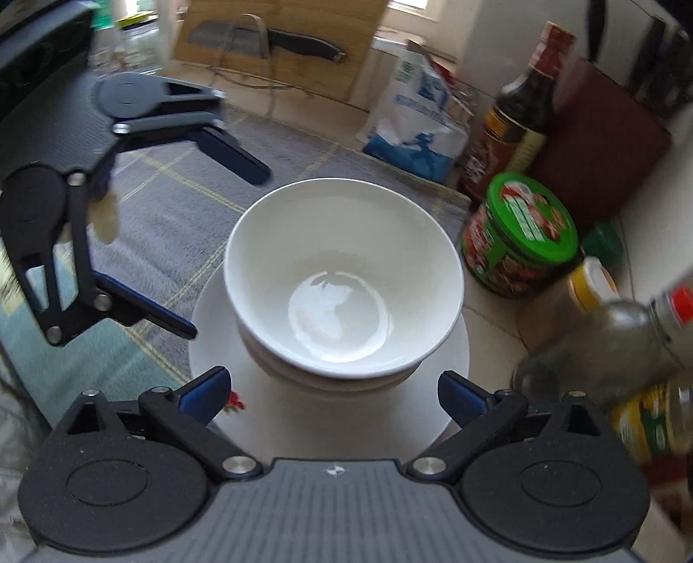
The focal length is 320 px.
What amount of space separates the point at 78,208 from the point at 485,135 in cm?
34.8

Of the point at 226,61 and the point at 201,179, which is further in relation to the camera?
the point at 226,61

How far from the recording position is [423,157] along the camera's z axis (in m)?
0.328

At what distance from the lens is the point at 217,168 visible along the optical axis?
12.34 inches

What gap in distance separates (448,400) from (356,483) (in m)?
0.086

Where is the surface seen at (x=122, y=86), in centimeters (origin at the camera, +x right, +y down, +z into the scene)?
(-11.6, -11.3, 12.0)

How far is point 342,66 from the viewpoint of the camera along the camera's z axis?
1.058ft

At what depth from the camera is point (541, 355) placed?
0.683ft

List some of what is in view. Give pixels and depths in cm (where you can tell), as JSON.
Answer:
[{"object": "top bowl", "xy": [341, 277]}, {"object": "grey checked cloth", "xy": [173, 199], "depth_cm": 27.7}]

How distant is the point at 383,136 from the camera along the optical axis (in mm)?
344

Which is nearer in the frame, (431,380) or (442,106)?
(431,380)

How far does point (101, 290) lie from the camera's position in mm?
106

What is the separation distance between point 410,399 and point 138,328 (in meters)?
0.195

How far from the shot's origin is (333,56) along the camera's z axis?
12.14 inches

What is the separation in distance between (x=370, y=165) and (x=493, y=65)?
0.219m

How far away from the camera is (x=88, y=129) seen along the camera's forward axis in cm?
10.6

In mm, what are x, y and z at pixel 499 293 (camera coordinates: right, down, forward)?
(157, 0, 281)
